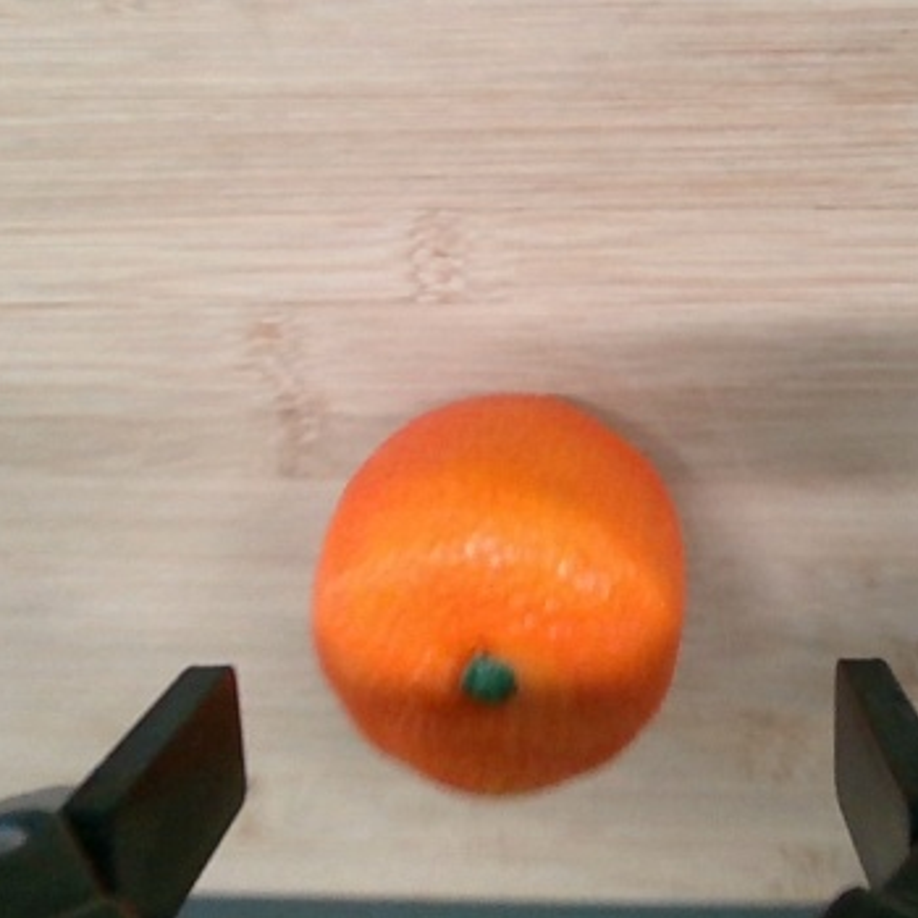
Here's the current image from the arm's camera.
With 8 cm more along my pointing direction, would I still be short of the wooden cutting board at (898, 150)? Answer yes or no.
no
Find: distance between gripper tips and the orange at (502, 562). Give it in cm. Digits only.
2.8
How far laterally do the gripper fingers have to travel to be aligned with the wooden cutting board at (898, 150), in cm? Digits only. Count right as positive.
6.6
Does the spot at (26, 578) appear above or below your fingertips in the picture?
above
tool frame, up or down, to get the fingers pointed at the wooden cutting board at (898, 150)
up
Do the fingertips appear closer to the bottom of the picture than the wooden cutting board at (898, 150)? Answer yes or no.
yes
